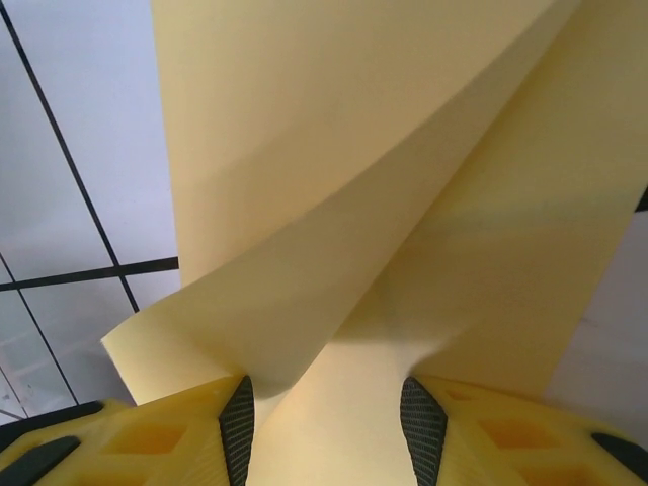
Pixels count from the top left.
pointing line of jaws within 2 cm of the paper at [354, 152]
Answer:
no
How far must the jaws travel forward to reach the level of the paper at [354, 152]? Reply in plain English.
Answer:
The remaining forward travel before the fingers are even with the paper at [354, 152] is 0.8 cm.
